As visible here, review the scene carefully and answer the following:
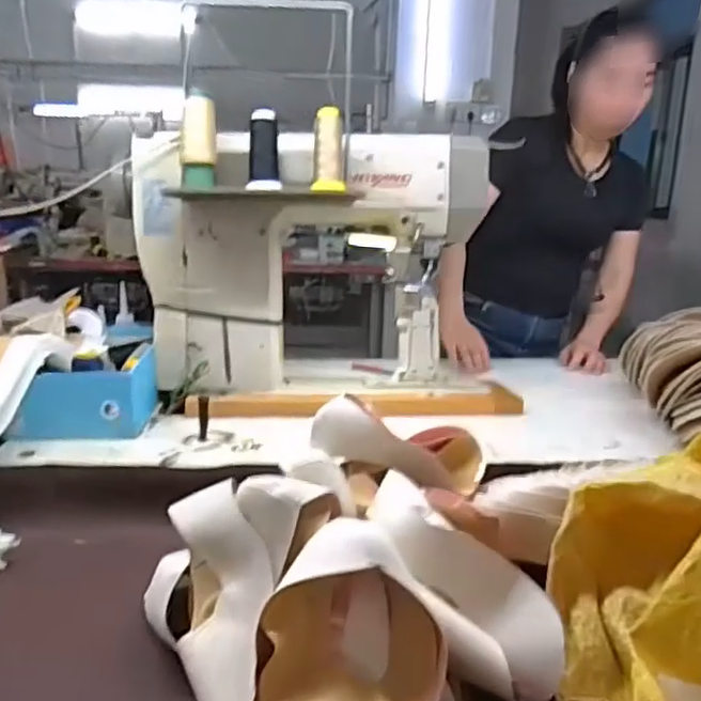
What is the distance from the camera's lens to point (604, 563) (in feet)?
2.128

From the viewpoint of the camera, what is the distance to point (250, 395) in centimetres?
108.3

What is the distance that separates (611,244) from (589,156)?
0.214 metres

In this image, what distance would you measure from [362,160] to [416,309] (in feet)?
0.885

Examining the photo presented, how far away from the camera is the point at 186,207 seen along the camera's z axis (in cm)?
107.2

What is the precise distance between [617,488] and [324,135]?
657 mm

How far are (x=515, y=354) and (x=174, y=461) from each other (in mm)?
898

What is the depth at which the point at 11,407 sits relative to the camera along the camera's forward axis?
90.0cm

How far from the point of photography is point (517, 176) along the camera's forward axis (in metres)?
1.465

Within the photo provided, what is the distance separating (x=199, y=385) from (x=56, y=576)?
1.235ft

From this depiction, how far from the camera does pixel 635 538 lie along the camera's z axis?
640 millimetres

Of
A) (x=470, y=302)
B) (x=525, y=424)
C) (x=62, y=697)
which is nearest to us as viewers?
(x=62, y=697)

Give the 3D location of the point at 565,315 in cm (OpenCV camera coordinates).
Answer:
(49.7, -8.0, 155.2)

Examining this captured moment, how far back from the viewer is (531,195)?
148.6cm

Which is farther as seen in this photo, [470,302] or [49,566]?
[470,302]

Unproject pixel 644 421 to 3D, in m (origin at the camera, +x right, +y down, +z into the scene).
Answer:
(0.467, 0.113, 1.065)

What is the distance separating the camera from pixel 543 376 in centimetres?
134.8

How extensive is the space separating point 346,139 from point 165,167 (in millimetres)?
303

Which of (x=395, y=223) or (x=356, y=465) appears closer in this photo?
(x=356, y=465)

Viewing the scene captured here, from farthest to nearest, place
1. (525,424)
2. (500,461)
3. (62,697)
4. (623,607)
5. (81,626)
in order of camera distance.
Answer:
(525,424) → (500,461) → (81,626) → (62,697) → (623,607)

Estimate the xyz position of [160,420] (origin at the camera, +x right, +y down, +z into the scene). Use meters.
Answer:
(-0.297, 0.110, 1.052)

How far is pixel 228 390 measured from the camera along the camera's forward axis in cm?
112.7

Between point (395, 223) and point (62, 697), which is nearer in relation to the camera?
point (62, 697)
